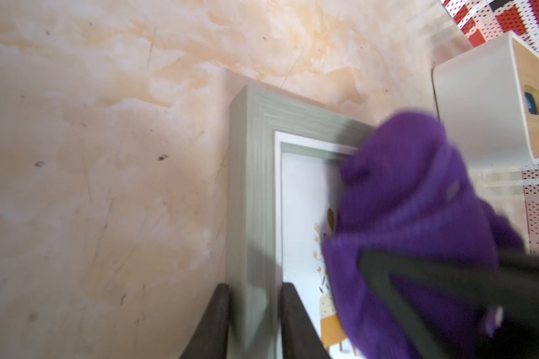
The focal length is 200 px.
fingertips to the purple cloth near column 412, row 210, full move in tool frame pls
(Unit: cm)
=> Right: 7.7 centimeters, up: 3.1 centimeters and forward: 1.8 centimeters
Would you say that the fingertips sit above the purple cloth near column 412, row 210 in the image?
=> No
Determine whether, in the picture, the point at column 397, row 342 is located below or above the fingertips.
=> Below
